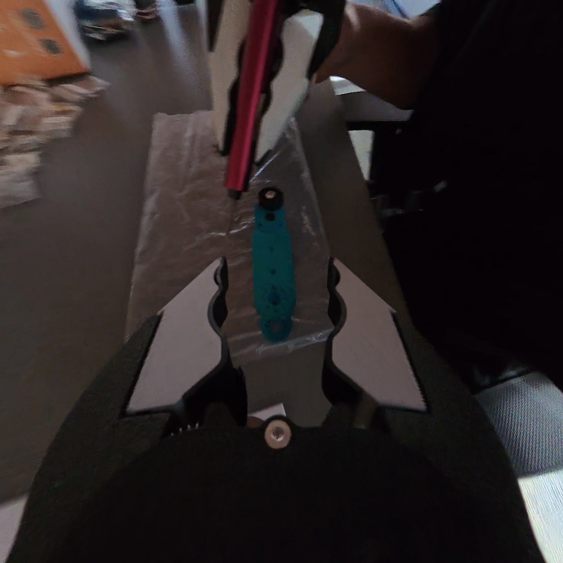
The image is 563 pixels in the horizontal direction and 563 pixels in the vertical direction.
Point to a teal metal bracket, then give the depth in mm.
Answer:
[272, 274], 161 mm

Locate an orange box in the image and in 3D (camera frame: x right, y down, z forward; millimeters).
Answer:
(30, 39), at (-310, -298, 292)

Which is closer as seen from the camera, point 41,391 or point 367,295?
point 367,295

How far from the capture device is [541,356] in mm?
235

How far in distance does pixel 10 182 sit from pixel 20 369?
7.95 inches

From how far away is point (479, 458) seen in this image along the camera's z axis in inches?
2.02

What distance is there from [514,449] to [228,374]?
0.357 metres

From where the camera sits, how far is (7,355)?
17.9 cm

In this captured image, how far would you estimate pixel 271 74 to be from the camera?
0.553ft

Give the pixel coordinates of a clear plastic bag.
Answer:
[182,213]

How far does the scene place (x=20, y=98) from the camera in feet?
1.007

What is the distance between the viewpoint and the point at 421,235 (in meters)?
0.292

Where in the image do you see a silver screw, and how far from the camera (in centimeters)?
(269, 196), 17.7 centimeters

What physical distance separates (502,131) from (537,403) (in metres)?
0.301

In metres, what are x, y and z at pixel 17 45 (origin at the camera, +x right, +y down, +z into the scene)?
(-0.326, -0.291, 0.292)

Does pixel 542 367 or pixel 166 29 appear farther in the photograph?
pixel 166 29

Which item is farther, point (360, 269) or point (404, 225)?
point (404, 225)

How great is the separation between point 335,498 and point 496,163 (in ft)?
0.915

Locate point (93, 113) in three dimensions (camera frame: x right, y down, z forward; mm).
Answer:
(-241, -216, 303)

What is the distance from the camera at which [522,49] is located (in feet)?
0.580

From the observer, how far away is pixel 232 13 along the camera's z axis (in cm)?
16.0
